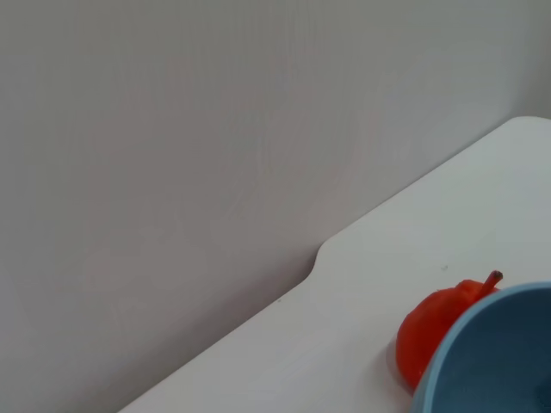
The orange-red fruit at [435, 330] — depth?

About 30.9 cm.

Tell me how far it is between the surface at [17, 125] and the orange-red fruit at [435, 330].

Close to 25.3 cm.

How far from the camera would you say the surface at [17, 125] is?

I'd estimate 26.4 cm.

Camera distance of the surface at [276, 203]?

42.0 cm from the camera.

